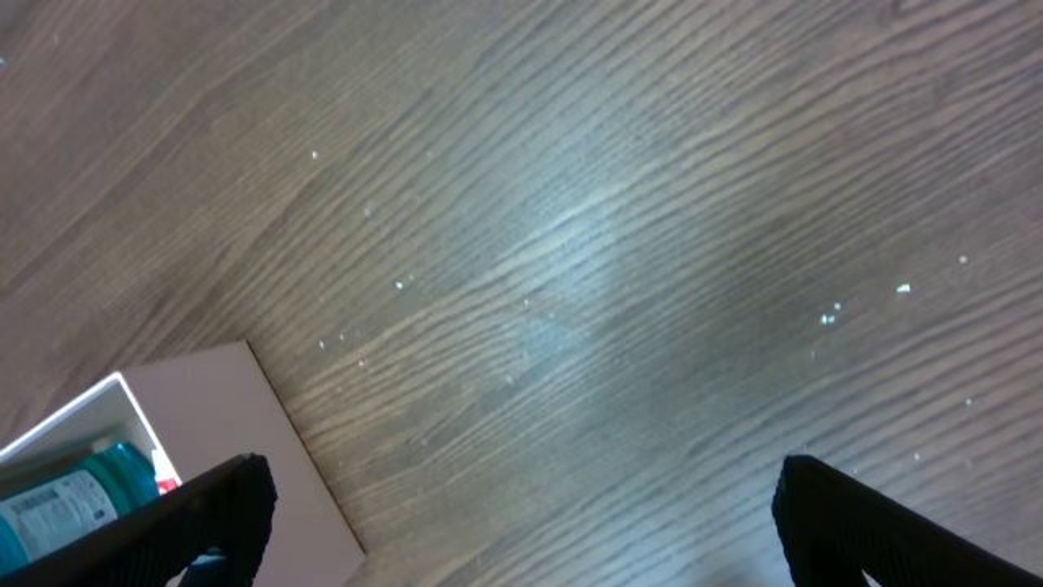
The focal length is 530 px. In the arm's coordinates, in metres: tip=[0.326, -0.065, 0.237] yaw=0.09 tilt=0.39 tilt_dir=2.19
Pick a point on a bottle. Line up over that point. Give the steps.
Bottle: pixel (59, 511)
Spot straight below the gripper: (598, 311)
Offset right in the picture: about -0.355 m
Offset up in the picture: about -0.142 m
Picture right, in the arm's axes = (cos(yaw), sin(yaw)) = (cos(0.09), sin(0.09)) = (0.996, 0.090)
Picture up, in the arm's axes = (-sin(yaw), cos(yaw)) = (-0.090, 0.996)
Move = offset right * picture right + offset up * picture up = -0.355 * (0.996, 0.090) + (-0.142) * (-0.090, 0.996) = (-0.341, -0.173) m
New position = tip + move = (0.326, -0.065) + (-0.341, -0.173) = (-0.015, -0.238) m
Length of the move = sqrt((-0.341)^2 + (-0.173)^2) = 0.382 m
Already lined up (within 0.02 m)? 0.382 >= 0.02, so no
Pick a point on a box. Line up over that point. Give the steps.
Box: pixel (189, 406)
Spot straight below the gripper: (598, 311)
Offset right in the picture: about -0.243 m
Offset up in the picture: about -0.059 m
Picture right, in the arm's axes = (cos(yaw), sin(yaw)) = (cos(0.09), sin(0.09)) = (0.996, 0.090)
Picture up, in the arm's axes = (-sin(yaw), cos(yaw)) = (-0.090, 0.996)
Move = offset right * picture right + offset up * picture up = -0.243 * (0.996, 0.090) + (-0.059) * (-0.090, 0.996) = (-0.237, -0.081) m
New position = tip + move = (0.326, -0.065) + (-0.237, -0.081) = (0.089, -0.146) m
Length of the move = sqrt((-0.237)^2 + (-0.081)^2) = 0.250 m
Already lined up (within 0.02 m)? 0.250 >= 0.02, so no
